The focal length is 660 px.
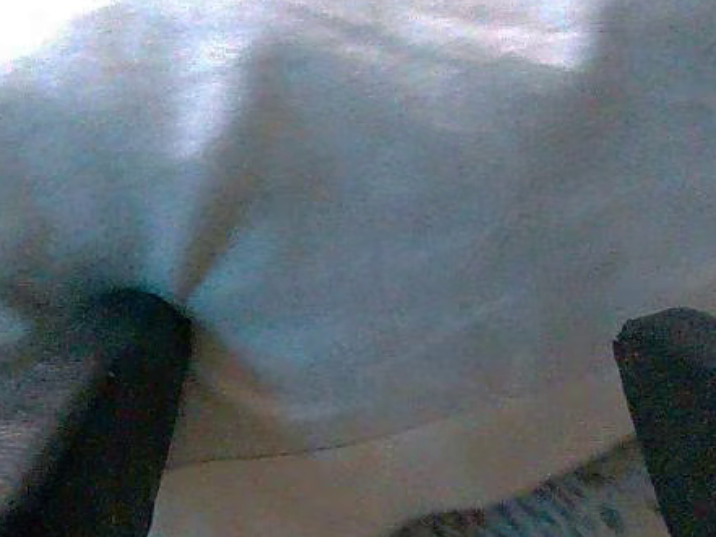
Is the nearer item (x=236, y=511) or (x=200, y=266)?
(x=200, y=266)

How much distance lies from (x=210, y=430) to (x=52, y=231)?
0.138 ft

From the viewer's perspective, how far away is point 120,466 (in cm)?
7.2

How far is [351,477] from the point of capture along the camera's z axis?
0.118 m

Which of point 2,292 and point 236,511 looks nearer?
point 2,292

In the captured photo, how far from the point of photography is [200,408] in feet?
0.337

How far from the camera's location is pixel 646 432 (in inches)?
3.67

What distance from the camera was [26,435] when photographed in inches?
2.42

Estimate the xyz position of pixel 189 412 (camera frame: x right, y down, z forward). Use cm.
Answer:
(-2.6, 2.3, 10.3)

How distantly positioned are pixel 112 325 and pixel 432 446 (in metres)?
0.067

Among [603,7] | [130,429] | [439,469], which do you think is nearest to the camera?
[130,429]

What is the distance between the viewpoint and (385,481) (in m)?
0.121

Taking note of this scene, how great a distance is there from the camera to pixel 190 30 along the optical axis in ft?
0.260

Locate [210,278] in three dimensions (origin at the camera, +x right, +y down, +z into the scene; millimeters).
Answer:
(-20, 1, 89)

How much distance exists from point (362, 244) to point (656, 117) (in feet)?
0.179

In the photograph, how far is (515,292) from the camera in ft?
0.354

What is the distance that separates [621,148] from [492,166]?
25 mm

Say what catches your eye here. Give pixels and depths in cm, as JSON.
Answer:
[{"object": "pillow fabric", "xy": [405, 206], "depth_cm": 9.4}]
